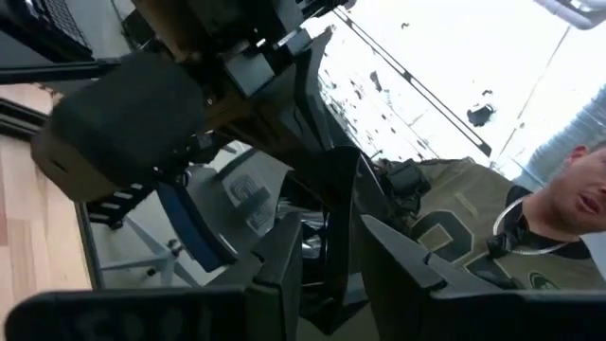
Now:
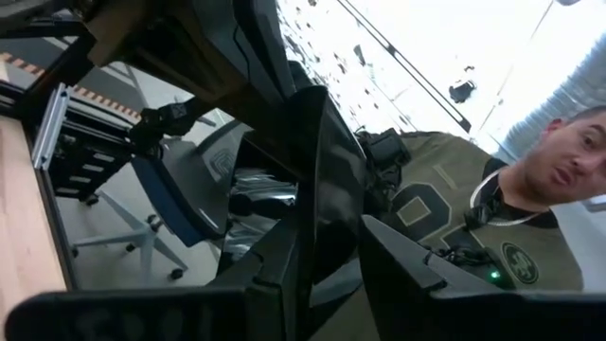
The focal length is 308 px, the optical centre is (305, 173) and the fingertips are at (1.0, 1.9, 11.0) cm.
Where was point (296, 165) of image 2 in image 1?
[330, 199]
